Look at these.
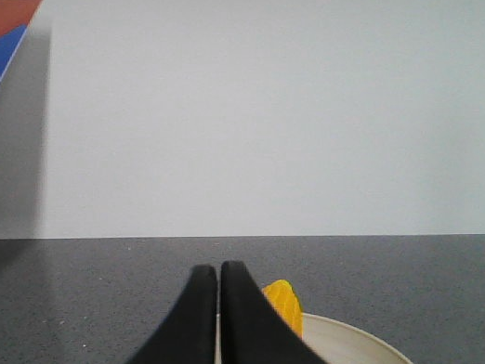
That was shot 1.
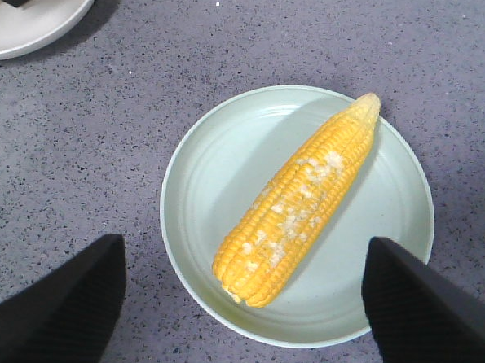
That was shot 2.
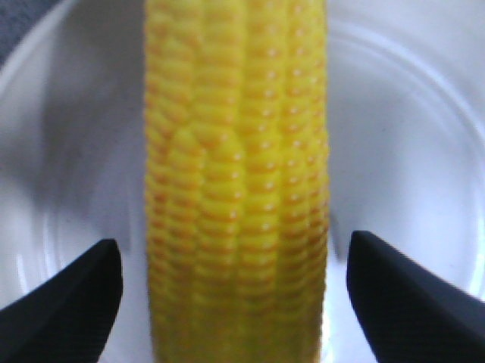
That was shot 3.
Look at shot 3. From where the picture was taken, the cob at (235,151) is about 7.6 cm away.
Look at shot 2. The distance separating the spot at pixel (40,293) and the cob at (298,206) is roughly 19.0 cm.
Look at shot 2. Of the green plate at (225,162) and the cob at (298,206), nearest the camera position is the cob.
